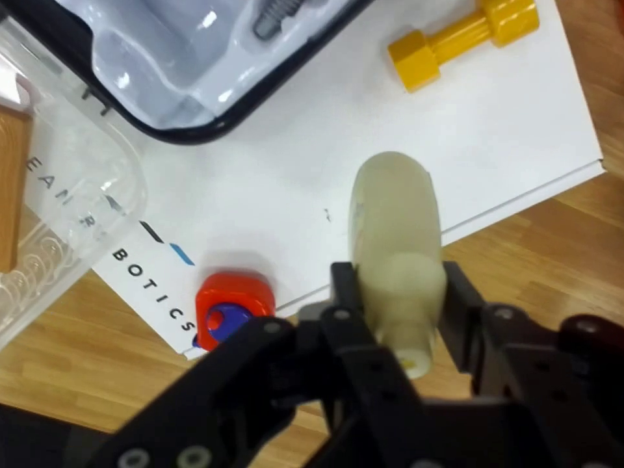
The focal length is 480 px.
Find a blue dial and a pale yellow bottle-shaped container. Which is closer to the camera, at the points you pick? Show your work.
Blue dial: pixel (233, 308), depth ~ 31.5 cm
Pale yellow bottle-shaped container: pixel (395, 214), depth ~ 17.1 cm
Compare the depths: 17.1 < 31.5
Closer: pale yellow bottle-shaped container
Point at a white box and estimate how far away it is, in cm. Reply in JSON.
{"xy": [285, 201], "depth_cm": 30.6}
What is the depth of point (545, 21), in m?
0.248
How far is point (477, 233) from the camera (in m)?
0.443
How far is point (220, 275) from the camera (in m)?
0.329
